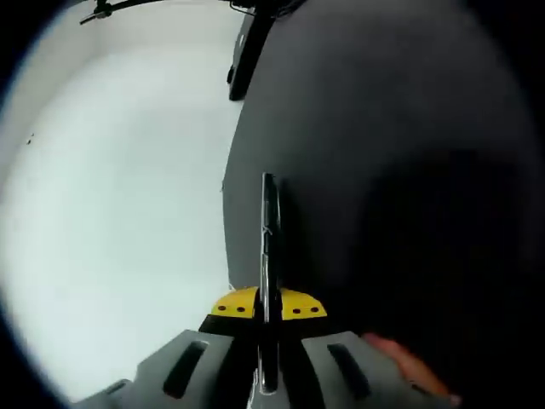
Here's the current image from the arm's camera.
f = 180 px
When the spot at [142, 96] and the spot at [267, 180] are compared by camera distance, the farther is the spot at [142, 96].
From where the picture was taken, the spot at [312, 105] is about 12.9 cm away.
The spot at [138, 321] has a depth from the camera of 34.0 cm.
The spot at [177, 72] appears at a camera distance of 90.1 cm.
